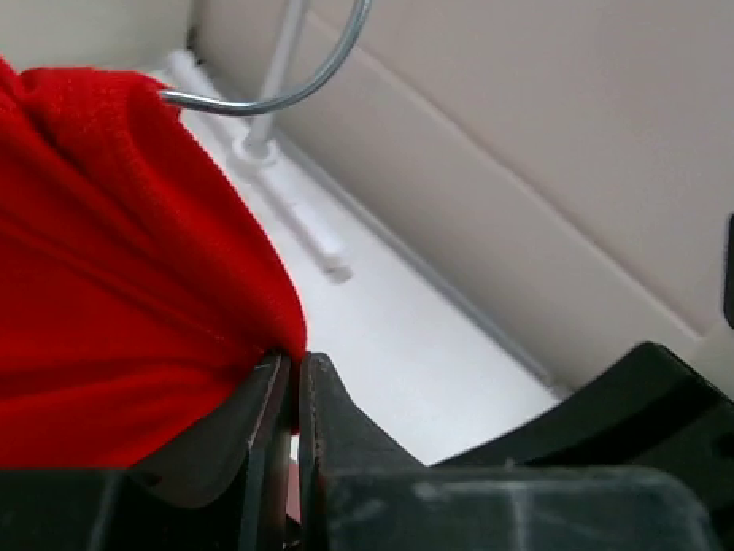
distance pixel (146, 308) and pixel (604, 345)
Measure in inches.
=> Around 26.4 in.
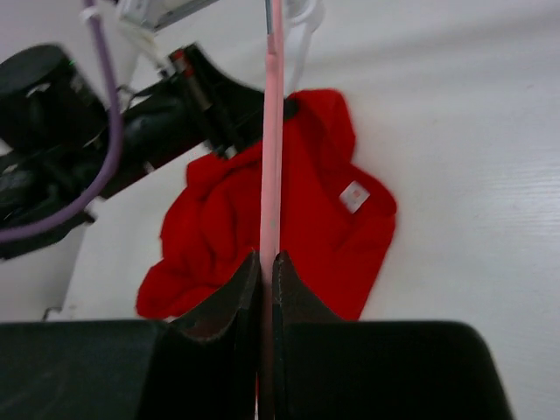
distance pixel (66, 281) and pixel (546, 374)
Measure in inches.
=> Around 35.3 in.
